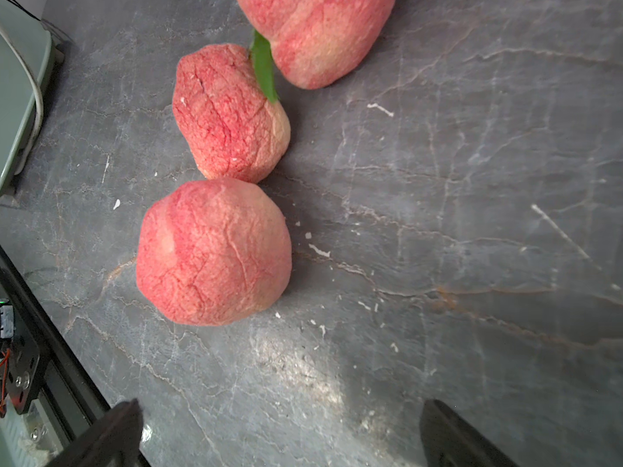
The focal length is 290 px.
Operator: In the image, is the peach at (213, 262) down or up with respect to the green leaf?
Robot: down
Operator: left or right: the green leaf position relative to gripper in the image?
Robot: left
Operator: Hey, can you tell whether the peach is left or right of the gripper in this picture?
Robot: left
